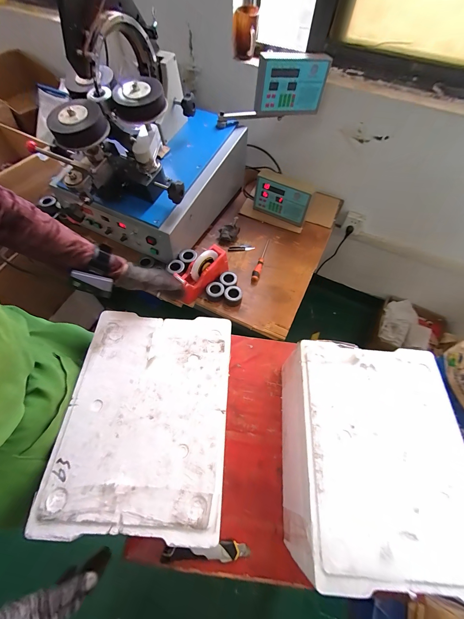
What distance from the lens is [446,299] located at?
1303mm

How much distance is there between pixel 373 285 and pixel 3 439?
1624 mm

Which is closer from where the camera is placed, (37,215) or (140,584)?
(37,215)

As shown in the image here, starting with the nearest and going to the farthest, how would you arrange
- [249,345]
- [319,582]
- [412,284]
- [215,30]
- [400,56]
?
[319,582] → [249,345] → [400,56] → [215,30] → [412,284]

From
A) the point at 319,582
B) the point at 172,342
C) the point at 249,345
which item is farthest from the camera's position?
the point at 249,345

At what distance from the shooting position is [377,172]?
102.3 cm

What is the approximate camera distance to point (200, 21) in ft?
3.333

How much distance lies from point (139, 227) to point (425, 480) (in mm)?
909

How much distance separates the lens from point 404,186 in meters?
1.022

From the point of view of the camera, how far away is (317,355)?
0.519 m

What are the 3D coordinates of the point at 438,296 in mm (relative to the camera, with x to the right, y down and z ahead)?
(1083, -66, 1320)

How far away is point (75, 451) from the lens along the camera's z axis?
416 millimetres

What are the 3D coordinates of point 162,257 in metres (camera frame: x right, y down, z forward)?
(-0.237, -0.179, 0.860)

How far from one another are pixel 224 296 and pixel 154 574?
1168 mm

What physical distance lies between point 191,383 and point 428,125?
112.3 cm

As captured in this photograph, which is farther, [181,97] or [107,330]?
[181,97]

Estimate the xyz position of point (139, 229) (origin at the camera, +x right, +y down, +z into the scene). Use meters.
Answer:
(-0.296, -0.256, 0.806)

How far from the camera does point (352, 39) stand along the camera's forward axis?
856 mm

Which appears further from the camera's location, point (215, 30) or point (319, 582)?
point (215, 30)

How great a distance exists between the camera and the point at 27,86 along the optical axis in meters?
1.237

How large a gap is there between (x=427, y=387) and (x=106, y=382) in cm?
62.2

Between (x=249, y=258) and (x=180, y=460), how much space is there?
0.708m

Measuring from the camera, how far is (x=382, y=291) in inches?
57.46
